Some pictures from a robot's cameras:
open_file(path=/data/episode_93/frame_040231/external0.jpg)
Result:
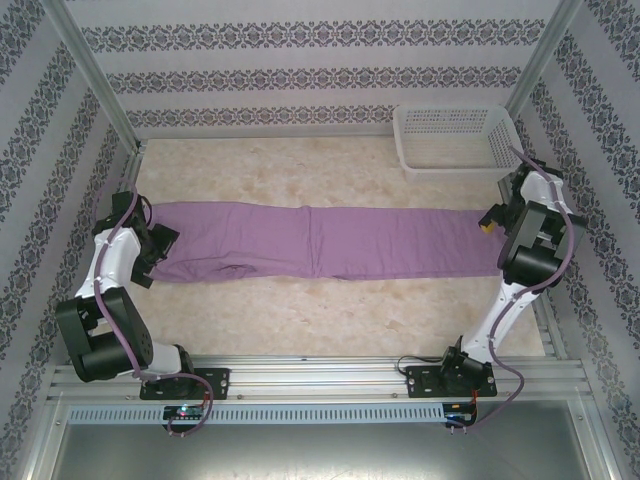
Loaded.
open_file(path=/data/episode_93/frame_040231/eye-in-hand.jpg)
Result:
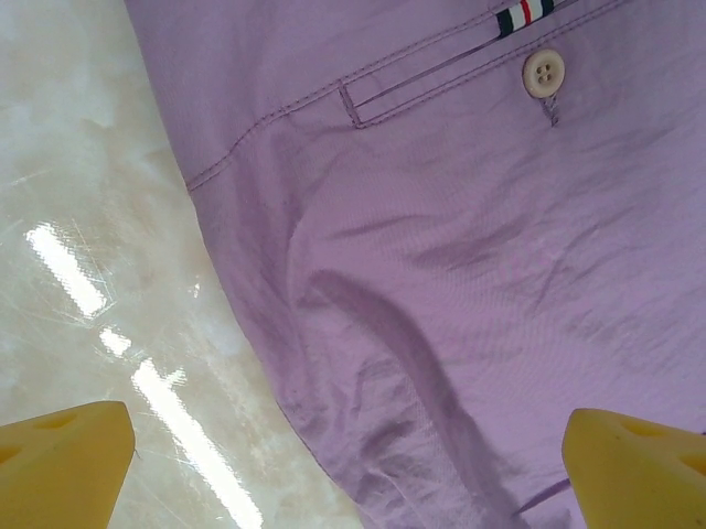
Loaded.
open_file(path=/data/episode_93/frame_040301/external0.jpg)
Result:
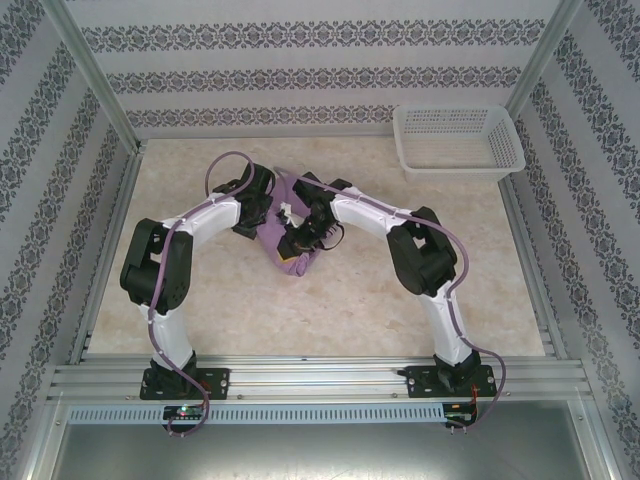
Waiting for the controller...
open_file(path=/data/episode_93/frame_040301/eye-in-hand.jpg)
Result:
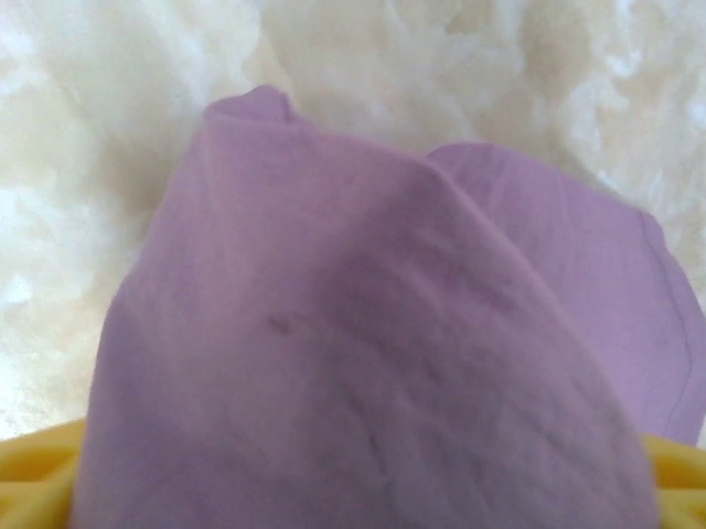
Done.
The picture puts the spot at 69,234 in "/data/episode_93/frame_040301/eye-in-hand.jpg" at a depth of 11.0 cm.
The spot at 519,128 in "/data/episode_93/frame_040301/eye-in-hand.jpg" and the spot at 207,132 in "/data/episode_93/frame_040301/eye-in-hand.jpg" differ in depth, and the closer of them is the spot at 207,132 in "/data/episode_93/frame_040301/eye-in-hand.jpg".
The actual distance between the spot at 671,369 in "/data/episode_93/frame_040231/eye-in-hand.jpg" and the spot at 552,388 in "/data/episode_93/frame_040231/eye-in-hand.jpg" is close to 6.6 cm.
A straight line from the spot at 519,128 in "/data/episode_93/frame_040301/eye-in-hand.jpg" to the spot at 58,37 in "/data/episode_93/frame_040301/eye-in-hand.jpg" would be 14.6 cm long.
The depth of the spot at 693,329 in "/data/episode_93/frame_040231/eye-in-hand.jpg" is 19.7 cm.
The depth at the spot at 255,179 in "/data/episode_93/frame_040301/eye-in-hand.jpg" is 10.9 cm.
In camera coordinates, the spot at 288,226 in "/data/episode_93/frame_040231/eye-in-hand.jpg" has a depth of 14.9 cm.
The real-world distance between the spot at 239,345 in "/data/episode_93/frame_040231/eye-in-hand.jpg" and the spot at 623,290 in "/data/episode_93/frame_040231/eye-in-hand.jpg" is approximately 16.4 cm.
